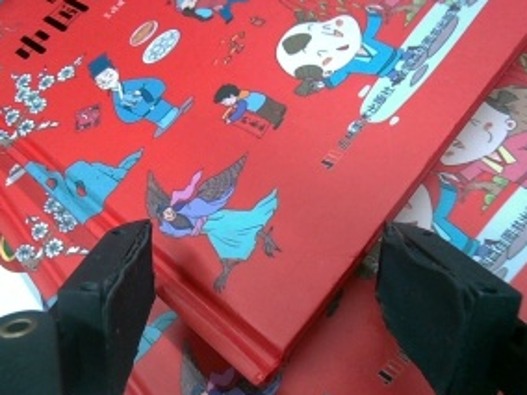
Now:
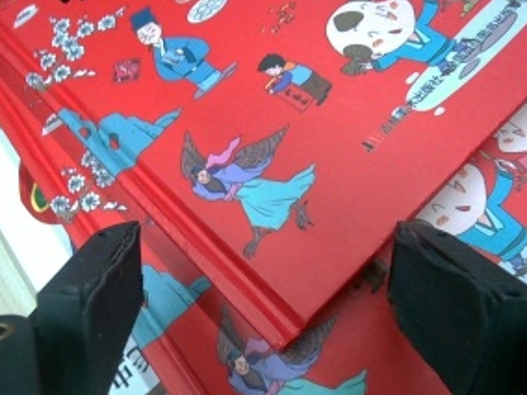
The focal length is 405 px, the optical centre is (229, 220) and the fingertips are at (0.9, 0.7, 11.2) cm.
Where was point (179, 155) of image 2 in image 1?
[143, 195]
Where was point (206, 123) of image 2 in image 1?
[168, 160]
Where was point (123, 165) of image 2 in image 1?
[91, 212]
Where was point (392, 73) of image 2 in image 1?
[344, 88]
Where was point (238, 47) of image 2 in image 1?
[193, 81]
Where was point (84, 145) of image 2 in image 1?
[51, 195]
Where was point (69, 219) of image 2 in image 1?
[34, 267]
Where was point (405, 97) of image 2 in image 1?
[359, 111]
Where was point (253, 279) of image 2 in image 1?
[225, 312]
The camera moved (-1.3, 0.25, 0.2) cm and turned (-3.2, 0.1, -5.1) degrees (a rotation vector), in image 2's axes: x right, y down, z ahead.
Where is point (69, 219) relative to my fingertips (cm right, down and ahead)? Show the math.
In image 1: (34, 267)
Lens distortion: small
With the camera's turn undone = (34, 267) rotated by (3.2, -0.1, 5.1) degrees = (31, 227)
Disparity in x = 31 - 69 = -38 px
Pixels from centre = 31 - 229 = -198 px
Depth = (focal length * move right - pixels from centre * move ahead) / disparity = (405 * (-1.3) - (-198) * 0.2) / (-38) = (-526.5 - (-39.6)) / (-38) = -486.9 / (-38) = 12.8 cm
Right of the camera = (x - centre x) * depth / focal length = (69 - 229) * 12.8 / 405 = -5.1 cm
Down from the camera = (y - centre y) * depth / focal length = (219 - 220) * 12.8 / 405 = 0.0 cm
Offset = (right, down, depth) - fingertips = (-5.1, 0.0, 12.8) - (0.9, 0.7, 11.2) = (-6.0, -0.7, 1.6) cm
Would closing now pinch that exact spot? no
